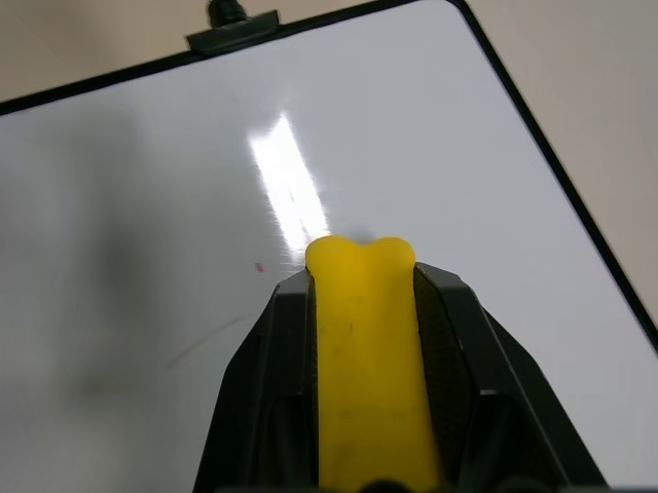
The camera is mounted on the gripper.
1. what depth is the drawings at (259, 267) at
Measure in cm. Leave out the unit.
12.2
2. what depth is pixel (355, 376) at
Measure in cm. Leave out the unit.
8.4
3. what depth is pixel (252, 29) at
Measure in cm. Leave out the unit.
13.3
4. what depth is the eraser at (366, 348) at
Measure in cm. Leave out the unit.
8.8
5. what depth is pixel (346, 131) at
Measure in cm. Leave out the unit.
13.3
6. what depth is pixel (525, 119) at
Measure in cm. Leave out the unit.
13.8
